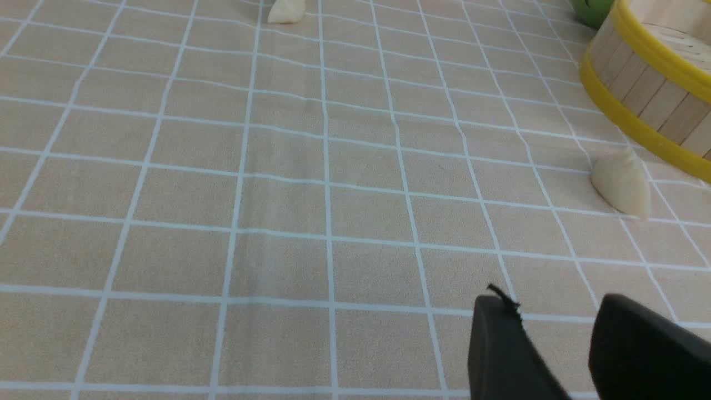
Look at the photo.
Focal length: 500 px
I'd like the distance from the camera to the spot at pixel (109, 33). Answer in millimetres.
328mm.

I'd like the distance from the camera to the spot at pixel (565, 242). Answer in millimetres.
294mm.

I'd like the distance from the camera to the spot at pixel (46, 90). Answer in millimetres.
279mm.

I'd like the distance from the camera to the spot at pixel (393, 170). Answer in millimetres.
302mm.

